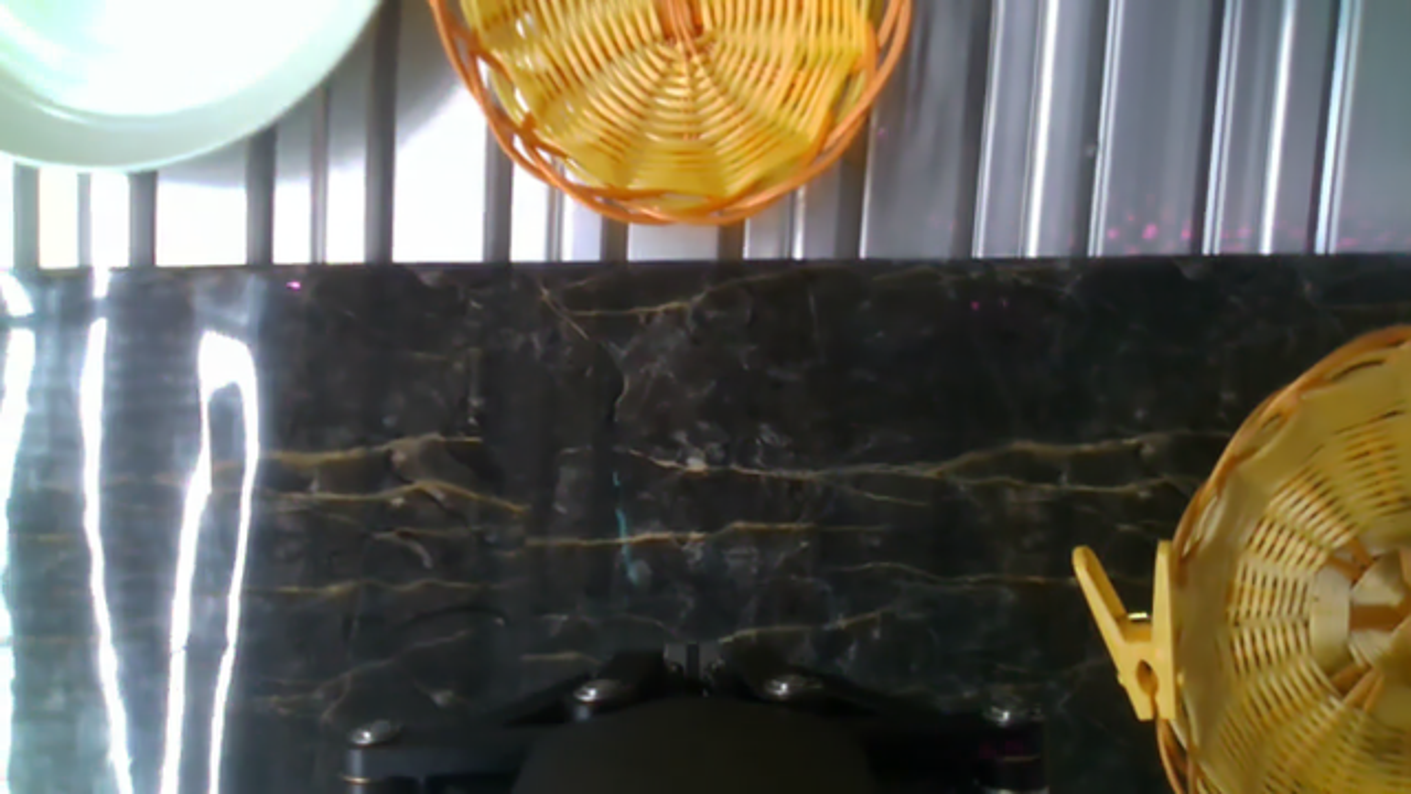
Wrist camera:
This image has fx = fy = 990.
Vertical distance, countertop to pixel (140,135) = 0.017m
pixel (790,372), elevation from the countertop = 0.000m
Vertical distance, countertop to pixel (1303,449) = 0.022m
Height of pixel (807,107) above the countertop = 0.022m
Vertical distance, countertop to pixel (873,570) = 0.000m
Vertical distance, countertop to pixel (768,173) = 0.032m
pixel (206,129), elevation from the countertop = 0.023m
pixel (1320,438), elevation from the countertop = 0.024m
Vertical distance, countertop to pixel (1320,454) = 0.020m
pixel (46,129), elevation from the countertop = 0.020m
